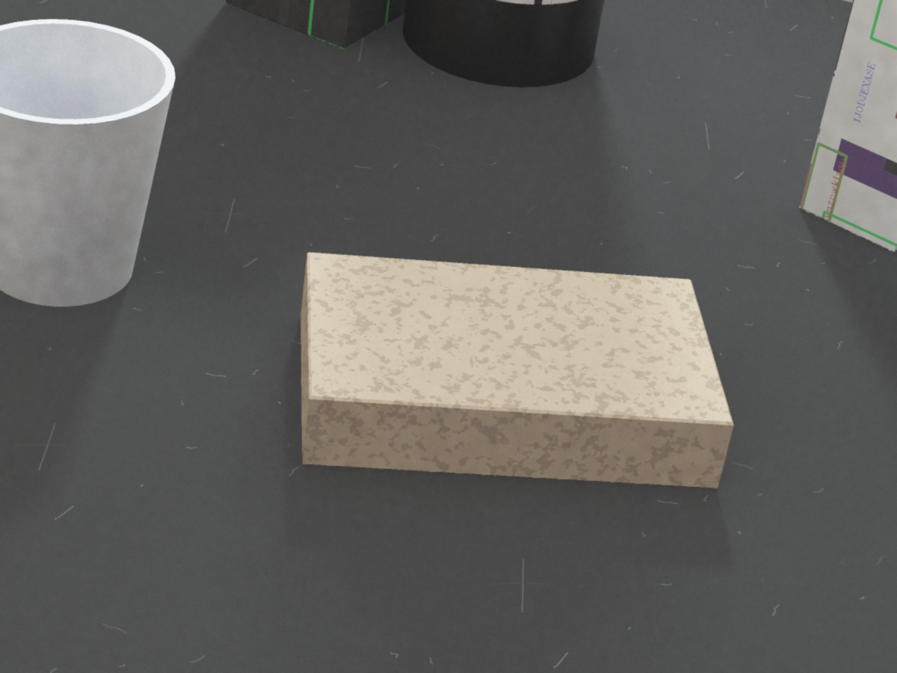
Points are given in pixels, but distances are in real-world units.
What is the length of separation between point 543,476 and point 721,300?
5.53 inches

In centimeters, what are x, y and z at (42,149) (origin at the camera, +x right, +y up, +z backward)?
(-13.2, 6.1, -66.5)

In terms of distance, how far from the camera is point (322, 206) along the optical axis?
789mm

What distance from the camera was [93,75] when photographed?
2.377ft

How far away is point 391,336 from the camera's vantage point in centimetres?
67.4

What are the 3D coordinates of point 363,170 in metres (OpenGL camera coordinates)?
(-0.034, 0.066, -0.816)

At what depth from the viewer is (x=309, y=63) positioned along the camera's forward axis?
34.91 inches

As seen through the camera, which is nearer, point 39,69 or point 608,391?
point 608,391

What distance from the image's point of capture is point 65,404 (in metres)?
0.667

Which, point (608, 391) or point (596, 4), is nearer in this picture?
point (608, 391)

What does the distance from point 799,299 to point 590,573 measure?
0.194 m

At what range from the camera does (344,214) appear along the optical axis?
0.787m

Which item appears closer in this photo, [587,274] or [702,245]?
[587,274]

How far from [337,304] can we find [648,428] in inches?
4.45

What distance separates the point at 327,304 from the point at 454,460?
0.071 metres

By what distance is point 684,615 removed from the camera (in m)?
0.620

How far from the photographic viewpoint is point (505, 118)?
86.8cm
